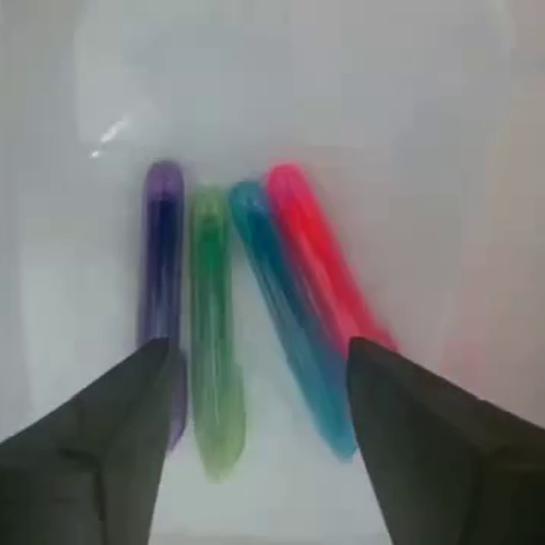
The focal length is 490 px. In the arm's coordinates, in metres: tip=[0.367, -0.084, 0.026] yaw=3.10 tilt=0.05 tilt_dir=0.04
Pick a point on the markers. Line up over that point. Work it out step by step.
Markers: at (212, 317)
Where the gripper would land: (259, 308)
Offset right in the picture ~ -0.012 m
Offset up in the picture ~ -0.001 m
Picture right, in the arm's axes = (cos(yaw), sin(yaw)) = (cos(3.10), sin(3.10)) = (-0.999, 0.042)
Picture up, in the arm's axes = (-sin(yaw), cos(yaw)) = (-0.042, -0.999)
Move = offset right * picture right + offset up * picture up = -0.012 * (-0.999, 0.042) + (-0.001) * (-0.042, -0.999) = (0.012, 0.000) m
Goal = tip + move = (0.367, -0.084) + (0.012, 0.000) = (0.379, -0.084) m
Distance to move = sqrt(0.012**2 + 0.000**2) = 0.012 m
Already lined up (within 0.02 m)? 0.012 < 0.02, so yes
